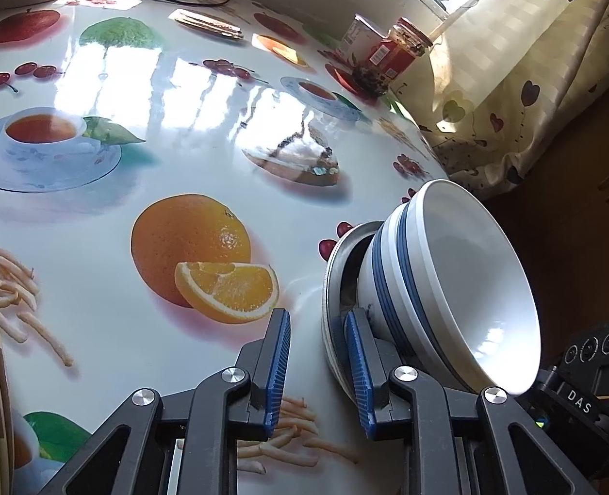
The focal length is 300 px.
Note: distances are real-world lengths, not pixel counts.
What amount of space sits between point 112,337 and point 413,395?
4.45 inches

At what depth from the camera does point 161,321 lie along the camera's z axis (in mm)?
117

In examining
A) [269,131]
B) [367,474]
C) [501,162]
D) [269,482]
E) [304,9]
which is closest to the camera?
[269,482]

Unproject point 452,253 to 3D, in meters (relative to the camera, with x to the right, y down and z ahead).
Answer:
(0.085, 0.004, 0.158)

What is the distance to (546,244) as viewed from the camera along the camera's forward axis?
29.98 inches

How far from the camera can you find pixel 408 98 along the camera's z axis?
559mm

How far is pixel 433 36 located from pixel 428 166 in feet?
1.184

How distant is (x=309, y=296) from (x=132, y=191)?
0.114 meters

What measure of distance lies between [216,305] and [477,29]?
68.3 centimetres

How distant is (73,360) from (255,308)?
0.303 feet

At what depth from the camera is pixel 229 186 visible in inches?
6.87

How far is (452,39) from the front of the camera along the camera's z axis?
458mm

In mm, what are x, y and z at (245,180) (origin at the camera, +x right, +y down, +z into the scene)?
(-38, -42, 184)

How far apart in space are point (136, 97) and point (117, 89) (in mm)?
18

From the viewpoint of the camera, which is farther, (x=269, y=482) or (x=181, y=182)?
(x=181, y=182)

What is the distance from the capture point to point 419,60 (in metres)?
0.514

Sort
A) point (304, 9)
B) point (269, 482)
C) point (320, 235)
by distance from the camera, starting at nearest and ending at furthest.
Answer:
point (269, 482) < point (320, 235) < point (304, 9)

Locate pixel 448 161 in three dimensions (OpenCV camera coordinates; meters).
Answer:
(0.327, -0.195, 0.603)

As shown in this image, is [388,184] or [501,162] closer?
[388,184]

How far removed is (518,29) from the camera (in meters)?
0.356

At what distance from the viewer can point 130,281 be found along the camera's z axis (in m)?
0.117

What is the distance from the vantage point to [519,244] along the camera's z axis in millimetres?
841
